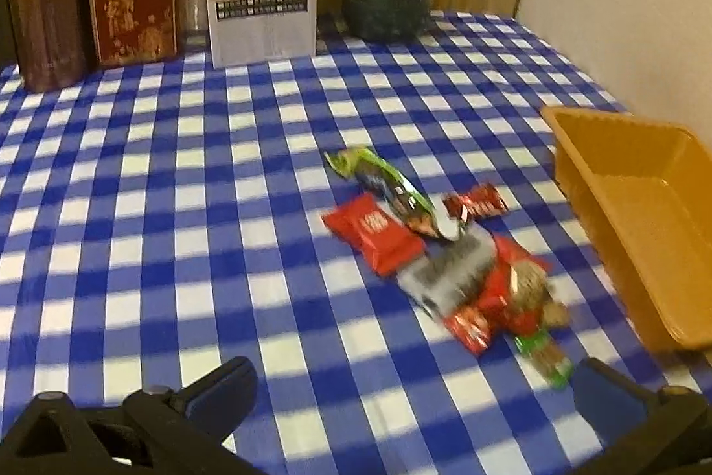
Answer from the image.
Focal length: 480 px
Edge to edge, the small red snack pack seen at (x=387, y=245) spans 1.4 inches.
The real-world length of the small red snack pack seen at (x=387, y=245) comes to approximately 2.7 inches.
